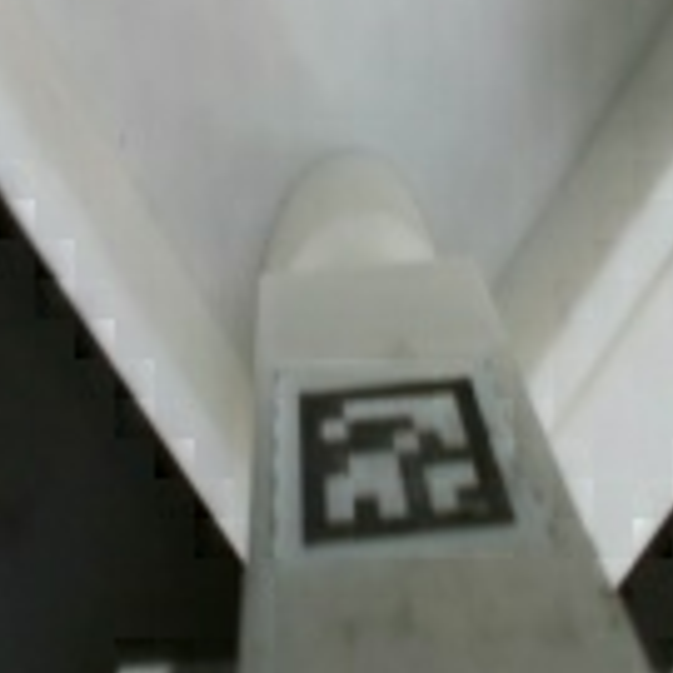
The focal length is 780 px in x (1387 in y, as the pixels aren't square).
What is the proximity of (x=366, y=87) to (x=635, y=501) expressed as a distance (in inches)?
2.48

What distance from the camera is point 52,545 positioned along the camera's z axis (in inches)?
6.19

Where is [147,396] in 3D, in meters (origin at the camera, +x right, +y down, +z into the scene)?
(-0.029, 0.005, 0.123)

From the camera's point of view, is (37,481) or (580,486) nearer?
(580,486)

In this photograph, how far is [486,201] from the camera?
151 millimetres

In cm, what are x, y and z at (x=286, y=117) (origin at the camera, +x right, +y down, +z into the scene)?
(-0.9, -2.3, 14.5)

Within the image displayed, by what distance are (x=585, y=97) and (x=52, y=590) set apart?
0.386 ft

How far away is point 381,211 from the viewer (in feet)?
0.44

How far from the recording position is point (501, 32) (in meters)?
0.14

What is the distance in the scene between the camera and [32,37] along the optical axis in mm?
134

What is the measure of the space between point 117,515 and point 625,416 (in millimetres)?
96

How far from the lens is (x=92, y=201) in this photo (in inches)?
4.91

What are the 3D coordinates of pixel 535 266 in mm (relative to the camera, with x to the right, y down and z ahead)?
(37, -7, 146)

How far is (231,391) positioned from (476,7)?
0.06 metres

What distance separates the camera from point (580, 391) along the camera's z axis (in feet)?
0.43

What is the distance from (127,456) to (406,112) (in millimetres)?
66

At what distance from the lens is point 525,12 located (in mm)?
145

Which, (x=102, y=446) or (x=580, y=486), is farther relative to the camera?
(x=102, y=446)

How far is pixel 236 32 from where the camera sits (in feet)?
0.46

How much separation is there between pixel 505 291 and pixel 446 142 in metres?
0.02
